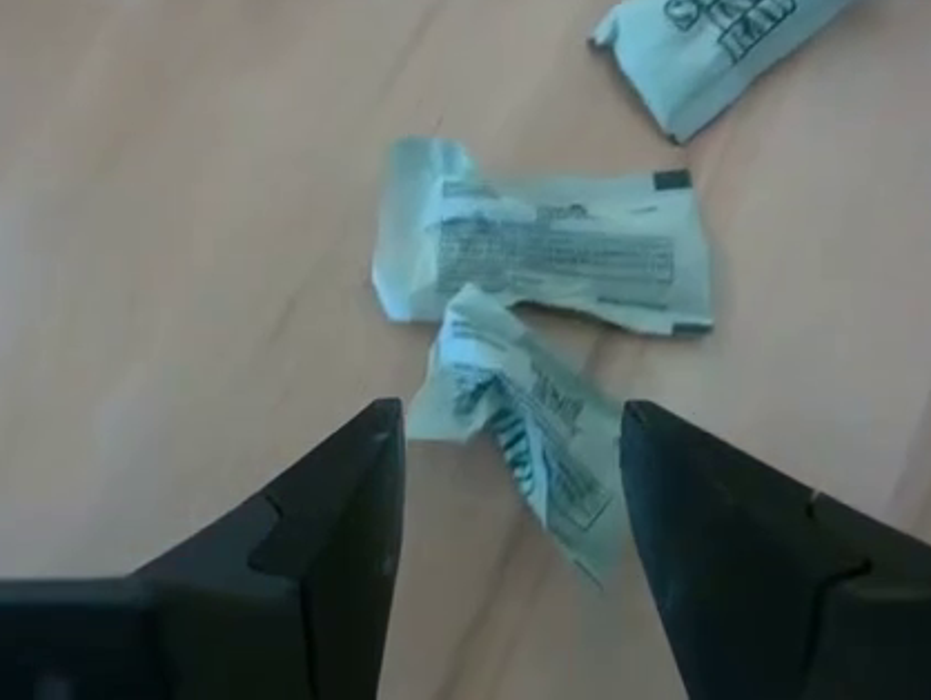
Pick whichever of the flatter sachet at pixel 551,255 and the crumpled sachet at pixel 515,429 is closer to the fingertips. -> The crumpled sachet
